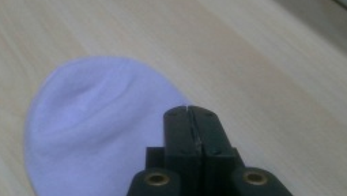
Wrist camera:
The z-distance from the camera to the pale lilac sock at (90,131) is 15.0 cm.
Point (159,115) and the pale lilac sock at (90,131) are 3.7 cm apart.
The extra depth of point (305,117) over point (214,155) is 8.7 cm.
